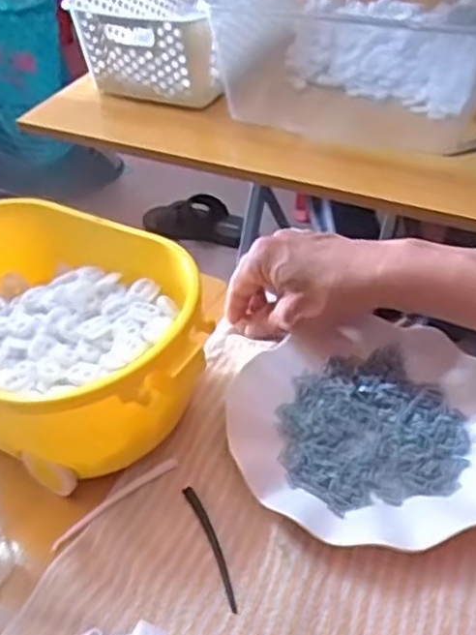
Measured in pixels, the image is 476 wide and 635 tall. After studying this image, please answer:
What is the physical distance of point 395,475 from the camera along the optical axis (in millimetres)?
430

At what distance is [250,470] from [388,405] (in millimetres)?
110

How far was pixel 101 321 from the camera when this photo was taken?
0.474 m

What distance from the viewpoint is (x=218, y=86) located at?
2.722 ft

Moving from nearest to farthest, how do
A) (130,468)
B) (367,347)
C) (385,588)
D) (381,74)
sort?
(385,588)
(130,468)
(367,347)
(381,74)

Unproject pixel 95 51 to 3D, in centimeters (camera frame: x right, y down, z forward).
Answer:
(-17.9, -33.2, 87.1)

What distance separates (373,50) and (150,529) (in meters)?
0.668

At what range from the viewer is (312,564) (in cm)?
39.4

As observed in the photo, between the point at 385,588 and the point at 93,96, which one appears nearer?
the point at 385,588

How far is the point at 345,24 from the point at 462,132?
198 millimetres

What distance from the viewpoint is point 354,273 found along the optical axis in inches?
17.95

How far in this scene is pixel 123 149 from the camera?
2.651ft

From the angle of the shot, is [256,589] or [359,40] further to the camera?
[359,40]

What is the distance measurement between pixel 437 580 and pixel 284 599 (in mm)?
87

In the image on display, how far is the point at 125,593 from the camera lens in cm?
38.6

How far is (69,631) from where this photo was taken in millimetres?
379

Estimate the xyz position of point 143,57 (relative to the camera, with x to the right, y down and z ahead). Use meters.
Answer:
(-0.113, -0.308, 0.829)

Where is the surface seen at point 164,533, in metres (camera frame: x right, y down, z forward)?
(-0.045, 0.133, 0.419)

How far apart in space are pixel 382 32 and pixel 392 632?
2.351 feet

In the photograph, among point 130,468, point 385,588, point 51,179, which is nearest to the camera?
point 385,588

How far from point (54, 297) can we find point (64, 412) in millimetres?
144

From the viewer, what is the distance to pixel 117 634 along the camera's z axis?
36.8 centimetres

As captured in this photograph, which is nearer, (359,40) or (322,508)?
(322,508)
